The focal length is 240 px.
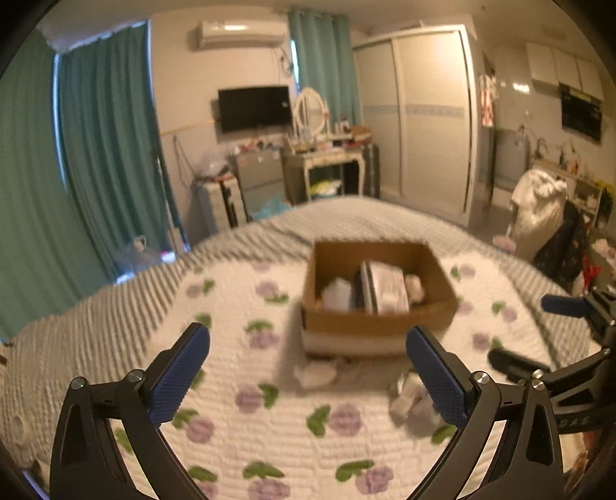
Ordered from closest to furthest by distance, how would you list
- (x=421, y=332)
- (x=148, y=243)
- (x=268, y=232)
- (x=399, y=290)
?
1. (x=421, y=332)
2. (x=399, y=290)
3. (x=268, y=232)
4. (x=148, y=243)

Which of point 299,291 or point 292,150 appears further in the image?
point 292,150

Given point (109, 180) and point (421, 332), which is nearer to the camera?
point (421, 332)

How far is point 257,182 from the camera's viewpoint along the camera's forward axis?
73.22 inches

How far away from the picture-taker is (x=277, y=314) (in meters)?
0.416

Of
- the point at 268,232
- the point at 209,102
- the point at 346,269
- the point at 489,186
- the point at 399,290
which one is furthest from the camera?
the point at 489,186

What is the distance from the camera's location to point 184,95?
1500 millimetres

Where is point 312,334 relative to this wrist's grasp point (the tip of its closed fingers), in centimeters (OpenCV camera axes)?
(0.9, 6.4, 16.9)

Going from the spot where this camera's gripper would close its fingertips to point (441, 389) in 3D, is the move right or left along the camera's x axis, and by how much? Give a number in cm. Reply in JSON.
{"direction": "right", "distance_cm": 5.2}

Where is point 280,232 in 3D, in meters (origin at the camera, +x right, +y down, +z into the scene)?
(-0.073, -0.076, 0.673)

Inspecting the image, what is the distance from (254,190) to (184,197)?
2.162 ft

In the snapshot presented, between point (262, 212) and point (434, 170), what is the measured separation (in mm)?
1766

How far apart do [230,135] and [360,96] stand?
5.556 feet

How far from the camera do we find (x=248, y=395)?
11.67 inches

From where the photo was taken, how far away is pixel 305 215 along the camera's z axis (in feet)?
2.469

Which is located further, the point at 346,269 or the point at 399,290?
the point at 346,269

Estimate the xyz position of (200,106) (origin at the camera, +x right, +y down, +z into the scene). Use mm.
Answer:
(-922, -1336, 1620)

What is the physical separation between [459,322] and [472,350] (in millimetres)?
64

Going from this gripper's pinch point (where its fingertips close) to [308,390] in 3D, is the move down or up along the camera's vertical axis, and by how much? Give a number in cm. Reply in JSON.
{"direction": "down", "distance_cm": 14.8}

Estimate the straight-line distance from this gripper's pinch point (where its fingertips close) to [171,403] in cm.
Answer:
8.4

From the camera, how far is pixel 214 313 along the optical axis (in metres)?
0.416

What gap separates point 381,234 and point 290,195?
177.9 centimetres

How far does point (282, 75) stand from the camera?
1.877 metres

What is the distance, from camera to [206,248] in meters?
0.594

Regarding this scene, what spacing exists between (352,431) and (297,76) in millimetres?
2721

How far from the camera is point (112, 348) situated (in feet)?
1.067

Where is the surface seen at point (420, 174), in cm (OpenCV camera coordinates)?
(123.3, -90.1, 221.7)
